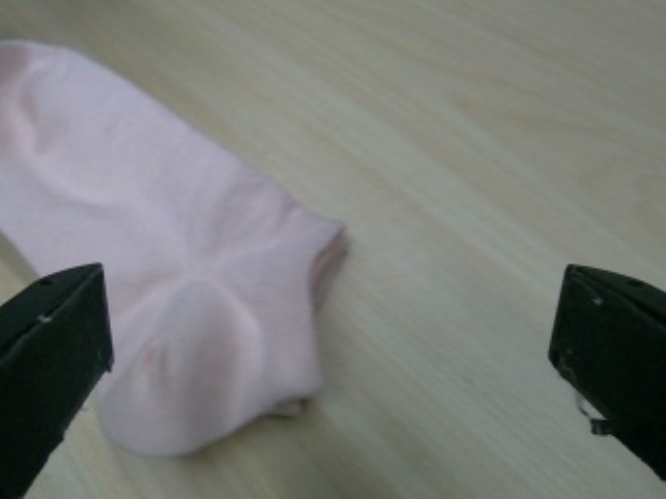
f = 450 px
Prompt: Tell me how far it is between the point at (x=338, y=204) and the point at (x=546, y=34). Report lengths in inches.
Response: 5.3 inches.

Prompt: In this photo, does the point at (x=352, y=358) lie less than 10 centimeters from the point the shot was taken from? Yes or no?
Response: No.

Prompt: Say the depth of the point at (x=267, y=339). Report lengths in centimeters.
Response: 14.2 centimeters.

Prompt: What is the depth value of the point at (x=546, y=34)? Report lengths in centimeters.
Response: 21.9 centimeters.

